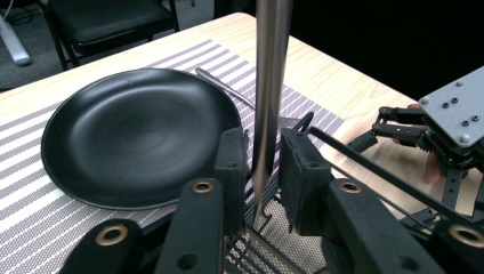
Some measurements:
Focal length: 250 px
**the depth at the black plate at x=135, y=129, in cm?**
29.5 cm.

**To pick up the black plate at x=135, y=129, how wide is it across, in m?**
0.204 m.

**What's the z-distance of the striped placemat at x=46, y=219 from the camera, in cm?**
22.6 cm.

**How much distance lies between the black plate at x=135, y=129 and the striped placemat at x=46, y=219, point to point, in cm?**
12.2 cm.

